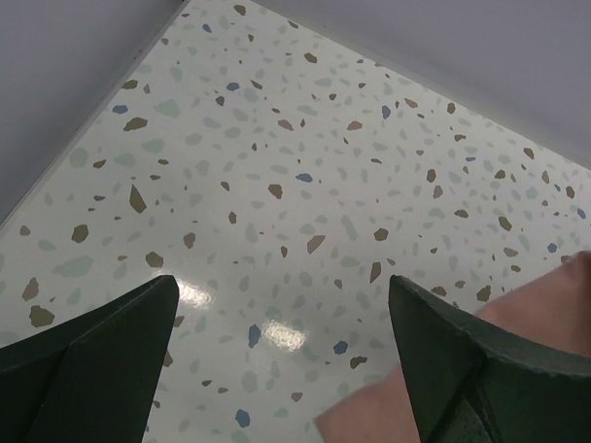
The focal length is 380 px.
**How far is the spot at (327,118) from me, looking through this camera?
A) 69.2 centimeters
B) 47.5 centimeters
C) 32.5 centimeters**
B

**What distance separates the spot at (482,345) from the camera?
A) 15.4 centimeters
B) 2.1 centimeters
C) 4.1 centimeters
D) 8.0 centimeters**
D

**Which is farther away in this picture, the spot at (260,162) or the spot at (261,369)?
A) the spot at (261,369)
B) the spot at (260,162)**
B

